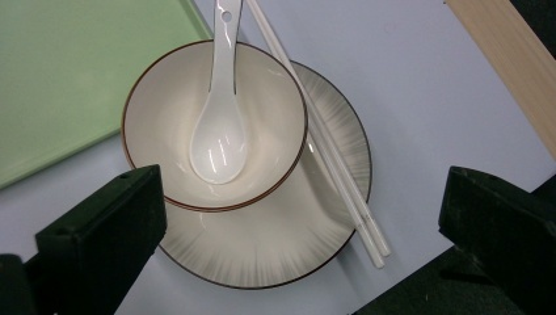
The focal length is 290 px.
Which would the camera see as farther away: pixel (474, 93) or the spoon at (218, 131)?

Pixel (474, 93).

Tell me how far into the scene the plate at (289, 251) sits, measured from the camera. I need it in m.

0.221 m.

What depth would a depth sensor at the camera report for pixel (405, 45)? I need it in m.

0.281 m.

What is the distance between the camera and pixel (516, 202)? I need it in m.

0.066 m.

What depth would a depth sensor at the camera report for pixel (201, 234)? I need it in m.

0.218 m.

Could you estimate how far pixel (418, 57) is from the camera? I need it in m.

0.279 m.

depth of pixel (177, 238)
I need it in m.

0.207 m.

